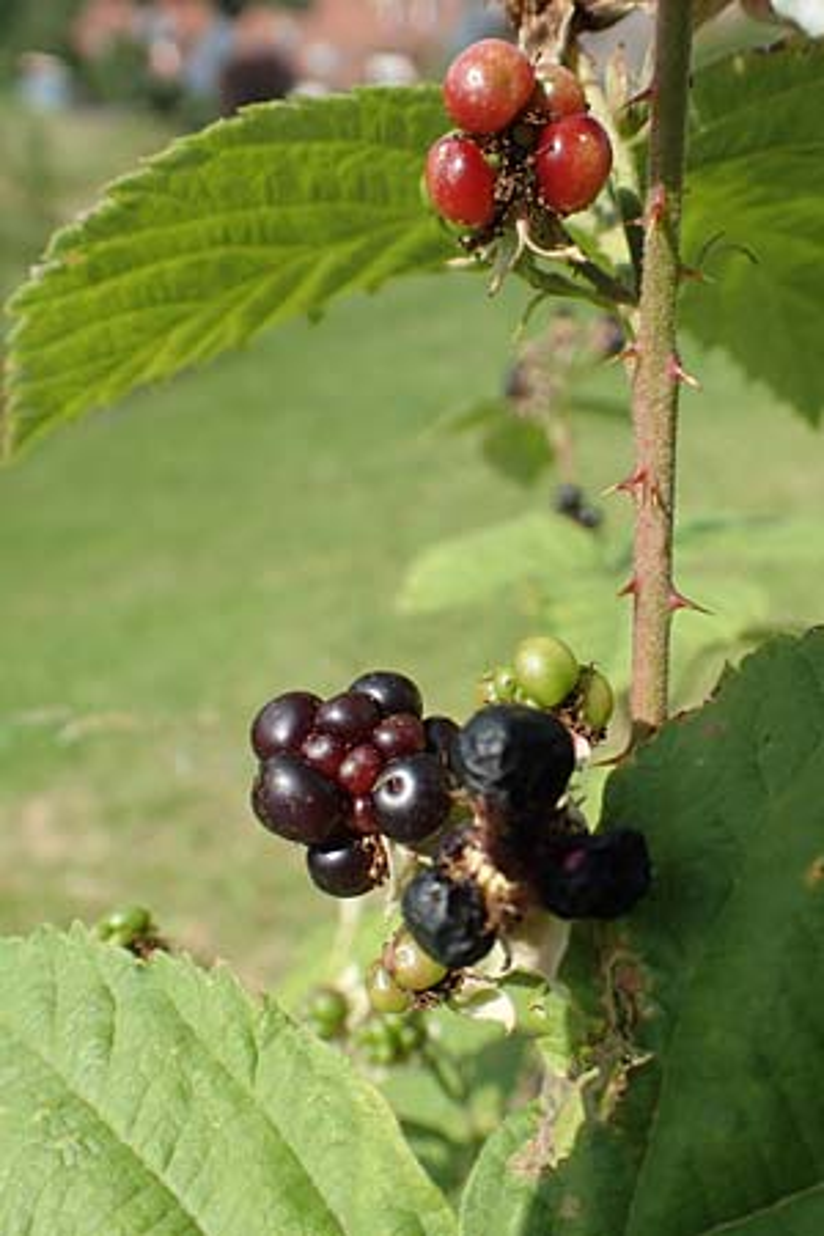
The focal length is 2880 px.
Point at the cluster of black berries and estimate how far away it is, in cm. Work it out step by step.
Pixel: (418, 792)
Endpoints: (256, 778), (644, 841)
Apparent span = sqrt((644 - 256)**2 + (841 - 778)**2) = 393 px
True span ~ 1.9 cm
Distance from the camera = focal length * true span / apparent span = 2880 * 1.9 / 393 = 13.9 cm
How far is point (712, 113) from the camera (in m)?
0.180
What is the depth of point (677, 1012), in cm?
14.3
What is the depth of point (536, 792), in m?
0.133
